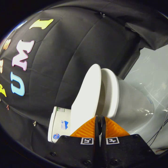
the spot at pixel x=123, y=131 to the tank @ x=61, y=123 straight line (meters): 0.518
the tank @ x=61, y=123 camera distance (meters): 0.465
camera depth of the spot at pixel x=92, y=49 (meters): 0.636
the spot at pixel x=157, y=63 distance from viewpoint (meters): 0.398
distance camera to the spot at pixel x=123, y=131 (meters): 0.071
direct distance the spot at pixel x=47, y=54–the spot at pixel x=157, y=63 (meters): 0.995
